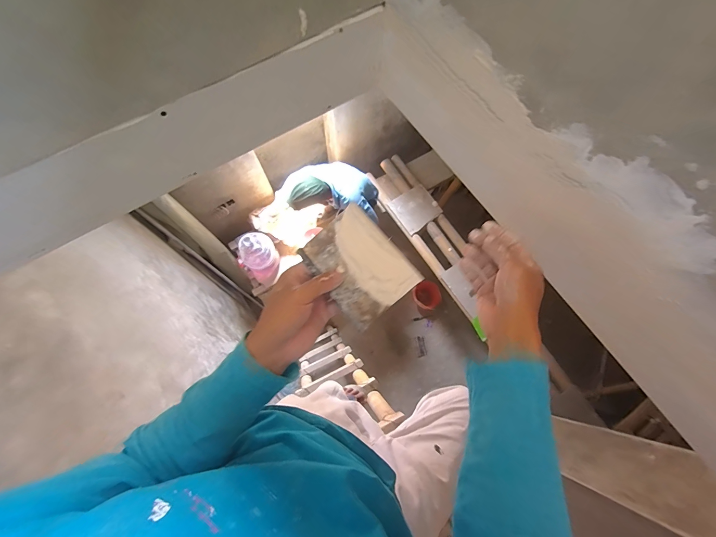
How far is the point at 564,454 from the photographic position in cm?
109.7

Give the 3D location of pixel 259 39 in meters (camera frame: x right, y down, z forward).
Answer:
(-0.136, -0.317, 0.443)

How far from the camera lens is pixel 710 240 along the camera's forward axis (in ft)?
0.951

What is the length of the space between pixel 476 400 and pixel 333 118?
8.563 ft

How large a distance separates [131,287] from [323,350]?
165.6cm

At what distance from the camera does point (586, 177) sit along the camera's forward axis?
356 mm

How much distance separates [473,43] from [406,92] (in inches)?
6.67

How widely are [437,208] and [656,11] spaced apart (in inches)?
95.95

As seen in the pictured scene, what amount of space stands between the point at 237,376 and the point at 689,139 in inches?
18.32

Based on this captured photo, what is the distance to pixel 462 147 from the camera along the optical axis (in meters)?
0.554

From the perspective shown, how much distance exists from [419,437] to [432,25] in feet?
2.260

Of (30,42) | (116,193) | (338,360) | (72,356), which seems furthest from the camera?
(338,360)

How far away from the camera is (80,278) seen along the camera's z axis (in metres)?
1.089

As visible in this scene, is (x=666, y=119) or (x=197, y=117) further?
(x=197, y=117)

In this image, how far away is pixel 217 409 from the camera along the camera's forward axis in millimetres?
343

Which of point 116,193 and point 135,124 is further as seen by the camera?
point 116,193

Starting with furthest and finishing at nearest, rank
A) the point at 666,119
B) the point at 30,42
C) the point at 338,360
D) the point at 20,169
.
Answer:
the point at 338,360 > the point at 20,169 > the point at 30,42 > the point at 666,119

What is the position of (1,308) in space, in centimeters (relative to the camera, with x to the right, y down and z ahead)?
(-80.8, 9.0, 72.5)

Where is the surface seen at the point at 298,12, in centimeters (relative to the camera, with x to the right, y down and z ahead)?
(-7.9, -33.8, 42.3)

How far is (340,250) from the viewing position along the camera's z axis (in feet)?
1.219

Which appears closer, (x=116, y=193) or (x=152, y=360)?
(x=116, y=193)

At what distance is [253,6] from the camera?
408mm

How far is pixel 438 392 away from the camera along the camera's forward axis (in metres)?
0.790
